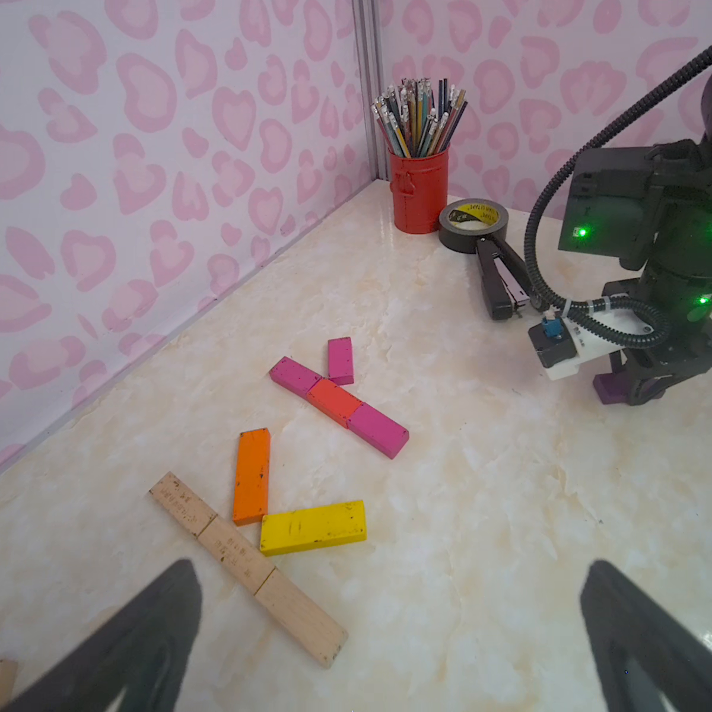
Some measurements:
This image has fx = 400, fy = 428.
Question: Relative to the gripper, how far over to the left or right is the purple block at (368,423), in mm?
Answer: Just about 22 millimeters left.

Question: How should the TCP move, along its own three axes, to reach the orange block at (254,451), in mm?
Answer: Move the gripper 137 millimeters left, 175 millimeters down and 255 millimeters forward.

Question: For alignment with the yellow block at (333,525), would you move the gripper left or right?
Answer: Confirmed: left.

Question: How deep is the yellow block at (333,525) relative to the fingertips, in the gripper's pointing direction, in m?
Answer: The yellow block at (333,525): 0.183 meters.

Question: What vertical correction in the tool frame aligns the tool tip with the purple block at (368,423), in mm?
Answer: The up/down offset of the purple block at (368,423) from the tool axis, in the gripper's own frame, is 159 millimeters down.

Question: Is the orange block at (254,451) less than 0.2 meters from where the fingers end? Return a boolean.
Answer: false

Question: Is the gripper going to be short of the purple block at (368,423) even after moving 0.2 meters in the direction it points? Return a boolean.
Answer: true

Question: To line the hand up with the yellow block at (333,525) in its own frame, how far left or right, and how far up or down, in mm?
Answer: You'd move 49 millimeters left and 192 millimeters down.

